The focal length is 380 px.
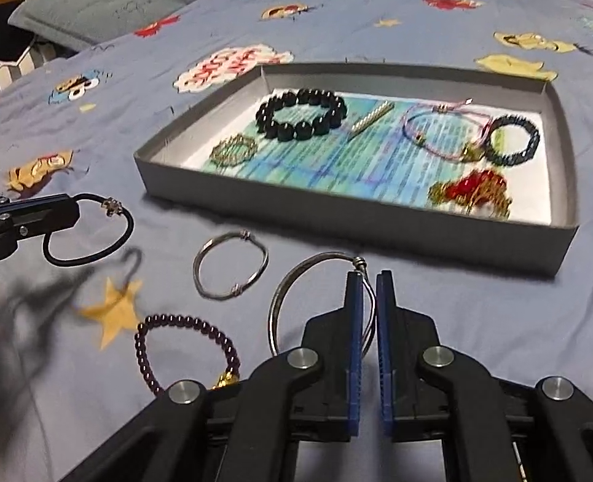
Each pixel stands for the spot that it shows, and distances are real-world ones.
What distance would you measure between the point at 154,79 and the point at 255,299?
43.0 cm

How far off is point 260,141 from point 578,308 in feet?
0.871

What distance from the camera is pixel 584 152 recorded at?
0.219 meters

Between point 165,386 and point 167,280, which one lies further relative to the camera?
point 167,280

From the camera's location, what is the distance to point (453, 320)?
15.9cm

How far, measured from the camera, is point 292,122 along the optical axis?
33.1 centimetres

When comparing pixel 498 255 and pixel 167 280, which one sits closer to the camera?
pixel 498 255

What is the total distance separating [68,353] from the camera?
19.2cm

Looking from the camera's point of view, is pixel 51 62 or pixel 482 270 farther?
pixel 51 62

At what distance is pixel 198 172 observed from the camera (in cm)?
22.9

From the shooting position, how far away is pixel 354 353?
3.26 inches

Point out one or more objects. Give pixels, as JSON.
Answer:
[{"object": "thin silver hoop", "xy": [303, 288]}]

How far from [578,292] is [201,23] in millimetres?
798

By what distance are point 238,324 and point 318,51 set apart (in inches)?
15.82

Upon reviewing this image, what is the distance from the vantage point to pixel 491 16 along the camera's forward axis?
0.516 metres

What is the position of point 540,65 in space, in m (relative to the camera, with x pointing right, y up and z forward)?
(0.280, 0.202, 0.339)

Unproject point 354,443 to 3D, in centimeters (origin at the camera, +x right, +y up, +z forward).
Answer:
(1.9, -8.0, 13.2)

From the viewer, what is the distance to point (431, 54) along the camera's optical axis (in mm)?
398
